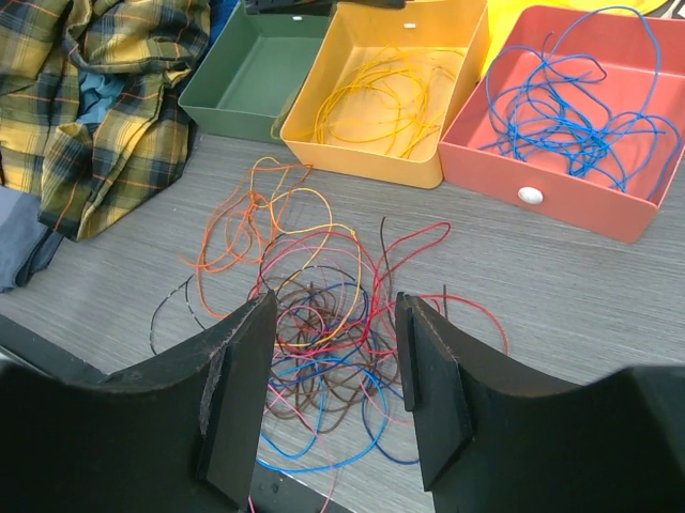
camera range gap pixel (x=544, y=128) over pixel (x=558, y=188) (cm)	8
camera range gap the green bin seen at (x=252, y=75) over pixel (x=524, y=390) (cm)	56
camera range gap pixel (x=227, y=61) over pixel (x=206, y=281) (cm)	12
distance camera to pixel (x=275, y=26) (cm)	62
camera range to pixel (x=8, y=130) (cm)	56
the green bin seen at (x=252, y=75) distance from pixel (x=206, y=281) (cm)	33
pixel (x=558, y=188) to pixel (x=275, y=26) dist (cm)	49
